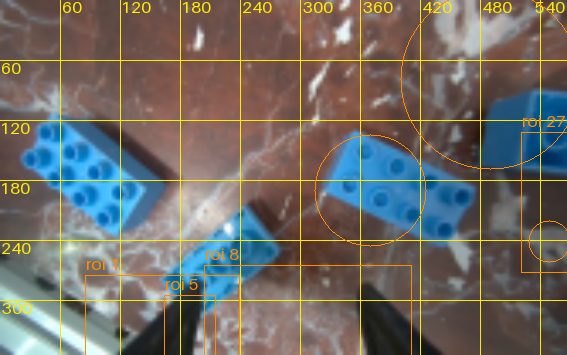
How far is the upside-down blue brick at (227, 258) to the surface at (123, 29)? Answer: approximately 14.1cm
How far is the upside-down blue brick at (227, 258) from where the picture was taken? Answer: approximately 11.4cm
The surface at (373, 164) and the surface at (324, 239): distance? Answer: approximately 5.1cm
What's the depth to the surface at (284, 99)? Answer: approximately 11.7cm
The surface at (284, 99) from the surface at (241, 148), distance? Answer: approximately 3.7cm
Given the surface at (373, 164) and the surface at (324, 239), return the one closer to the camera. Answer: the surface at (373, 164)
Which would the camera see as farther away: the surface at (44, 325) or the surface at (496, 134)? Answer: the surface at (44, 325)
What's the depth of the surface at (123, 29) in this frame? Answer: approximately 12.0cm
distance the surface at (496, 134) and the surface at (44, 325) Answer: approximately 30.0cm
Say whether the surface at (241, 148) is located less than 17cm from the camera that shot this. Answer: yes
